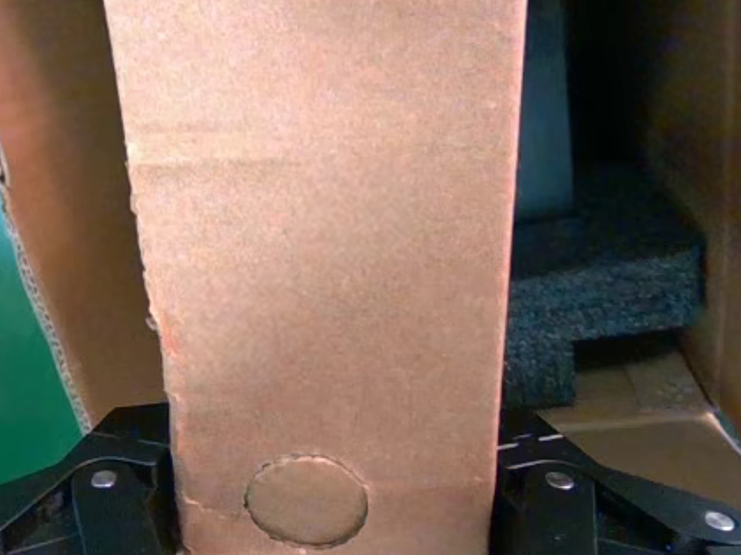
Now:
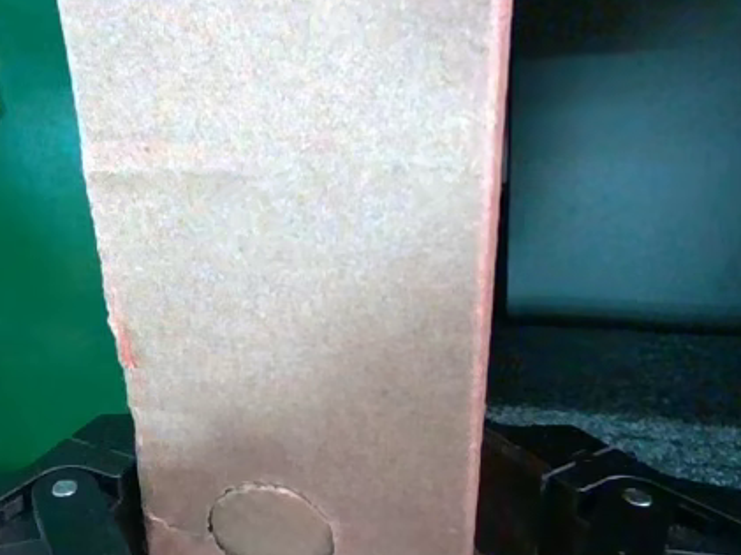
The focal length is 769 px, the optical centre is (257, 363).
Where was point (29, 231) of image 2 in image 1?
out of view
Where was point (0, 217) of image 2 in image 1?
out of view
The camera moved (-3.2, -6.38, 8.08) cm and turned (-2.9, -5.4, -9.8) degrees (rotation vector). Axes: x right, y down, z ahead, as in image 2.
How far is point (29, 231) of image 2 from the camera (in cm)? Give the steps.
Same point in image 1: out of view, so can't triangulate
Depth by eye: about 129.6 cm
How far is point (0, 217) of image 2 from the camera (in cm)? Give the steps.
Same point in image 1: out of view, so can't triangulate
Depth by eye: about 130.6 cm
